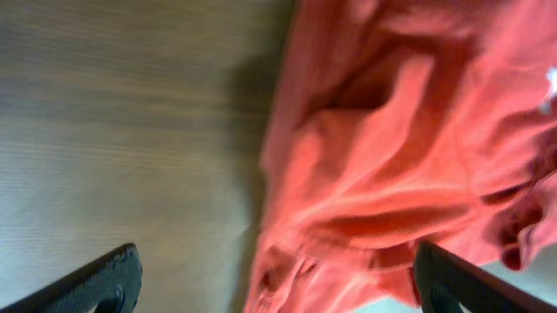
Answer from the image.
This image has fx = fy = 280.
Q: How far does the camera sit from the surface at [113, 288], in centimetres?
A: 8.0
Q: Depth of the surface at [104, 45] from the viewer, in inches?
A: 4.8
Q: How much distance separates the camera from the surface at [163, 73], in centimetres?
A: 13.2
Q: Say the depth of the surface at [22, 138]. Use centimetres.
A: 12.4
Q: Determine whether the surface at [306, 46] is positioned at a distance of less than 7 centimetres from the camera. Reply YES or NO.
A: NO
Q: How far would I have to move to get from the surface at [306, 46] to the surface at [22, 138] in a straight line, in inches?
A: 5.5
